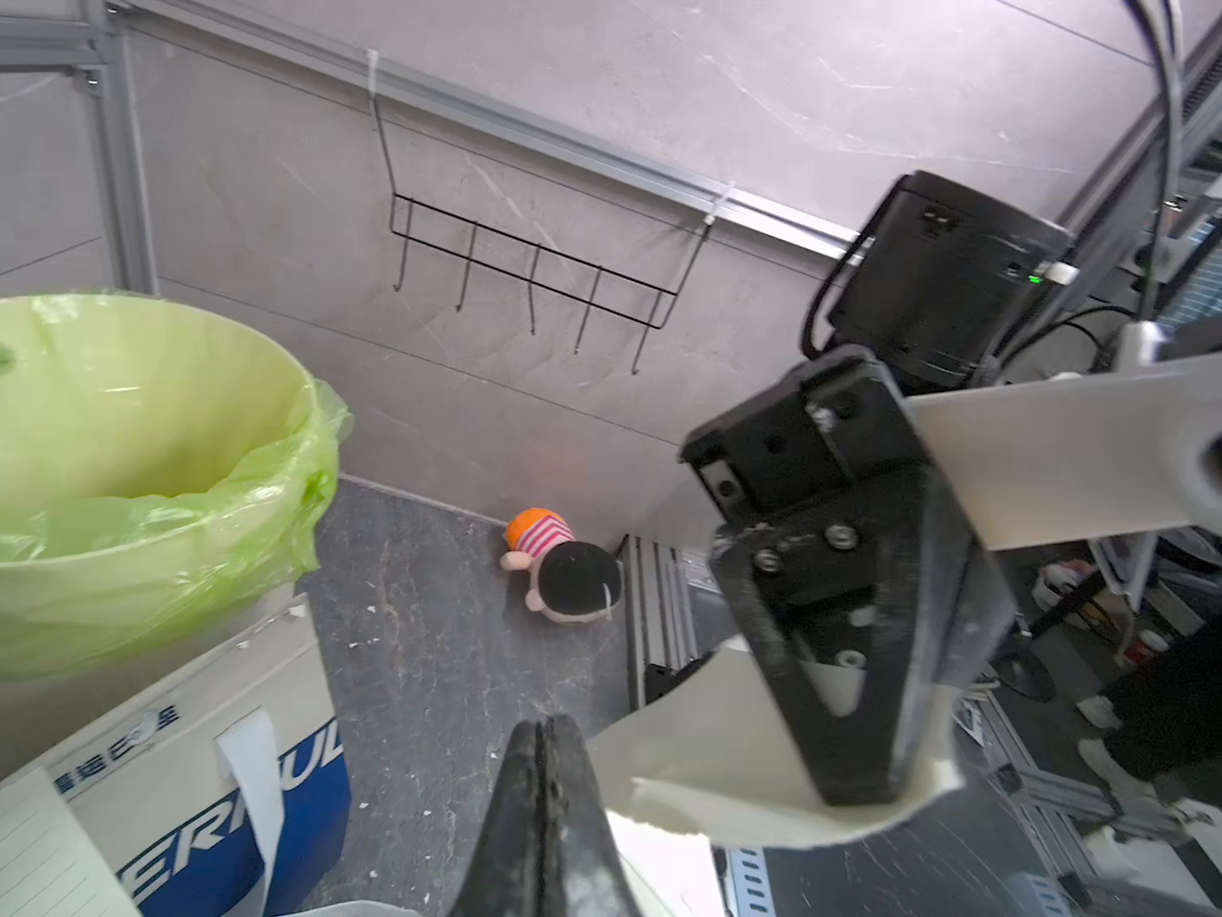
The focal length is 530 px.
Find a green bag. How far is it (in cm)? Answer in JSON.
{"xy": [63, 466], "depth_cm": 42.0}
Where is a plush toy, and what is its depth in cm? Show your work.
Pixel: (574, 572)
Edge pixels: (505, 533), (610, 612)
Span in the image = √((610 - 505)² + (612 - 533)²) = 131 px
True span ≈ 17.7 cm
Distance from the camera = focal length · true span / span in the image = 530 · 17.7 / 131 = 71.6 cm
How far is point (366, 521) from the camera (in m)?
0.725
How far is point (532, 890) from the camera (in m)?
0.063
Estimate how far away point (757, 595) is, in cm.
14.7
